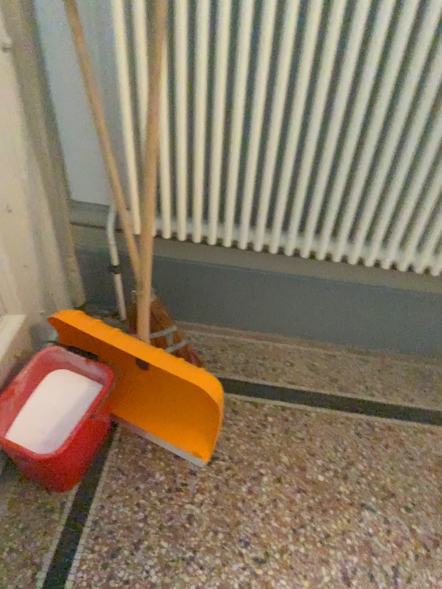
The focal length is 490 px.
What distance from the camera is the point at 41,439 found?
1.29 metres

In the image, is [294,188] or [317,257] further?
[317,257]

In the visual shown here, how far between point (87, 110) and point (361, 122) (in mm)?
726

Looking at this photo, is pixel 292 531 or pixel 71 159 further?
pixel 71 159

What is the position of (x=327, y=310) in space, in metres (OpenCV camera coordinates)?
(0.36, 0.08, 1.65)

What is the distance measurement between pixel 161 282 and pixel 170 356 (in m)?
0.45

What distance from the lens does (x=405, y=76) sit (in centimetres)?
105

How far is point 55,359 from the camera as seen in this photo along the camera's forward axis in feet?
4.47

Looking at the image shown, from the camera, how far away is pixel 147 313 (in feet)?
4.29

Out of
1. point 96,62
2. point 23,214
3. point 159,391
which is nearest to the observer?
point 96,62

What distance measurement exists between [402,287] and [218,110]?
0.79 m

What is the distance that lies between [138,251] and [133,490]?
2.20 ft

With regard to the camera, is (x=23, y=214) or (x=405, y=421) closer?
(x=23, y=214)

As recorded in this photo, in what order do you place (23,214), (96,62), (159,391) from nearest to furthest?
(96,62) < (23,214) < (159,391)

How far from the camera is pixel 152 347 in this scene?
51.2 inches

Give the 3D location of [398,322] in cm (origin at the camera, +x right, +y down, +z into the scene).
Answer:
(60, 11, 163)

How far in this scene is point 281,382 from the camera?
1623 millimetres

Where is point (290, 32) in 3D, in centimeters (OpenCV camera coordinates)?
(15, -55, 104)

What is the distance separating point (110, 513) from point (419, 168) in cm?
119

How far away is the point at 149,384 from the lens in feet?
4.76

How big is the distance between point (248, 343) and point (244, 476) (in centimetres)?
49

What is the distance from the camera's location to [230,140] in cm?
123

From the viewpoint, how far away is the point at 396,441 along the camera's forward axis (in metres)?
1.48
